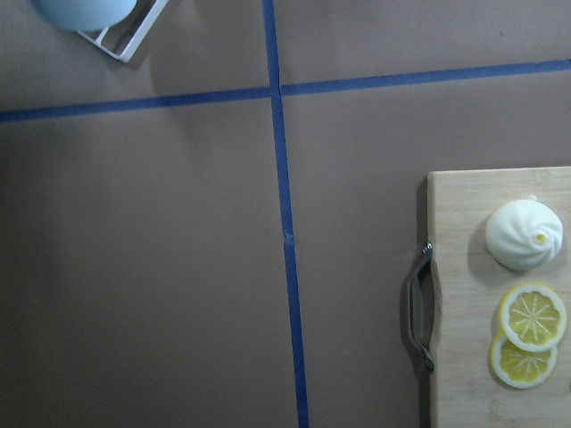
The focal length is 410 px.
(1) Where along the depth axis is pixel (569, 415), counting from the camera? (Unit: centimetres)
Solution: 36.8 centimetres
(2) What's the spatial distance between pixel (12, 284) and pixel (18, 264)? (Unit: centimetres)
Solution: 2.0 centimetres
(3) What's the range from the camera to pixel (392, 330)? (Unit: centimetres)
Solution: 38.4 centimetres
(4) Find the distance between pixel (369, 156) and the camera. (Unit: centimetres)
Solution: 37.8 centimetres
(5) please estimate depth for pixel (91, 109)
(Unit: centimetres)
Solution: 37.9 centimetres
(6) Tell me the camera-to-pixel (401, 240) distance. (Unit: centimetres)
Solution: 38.0 centimetres
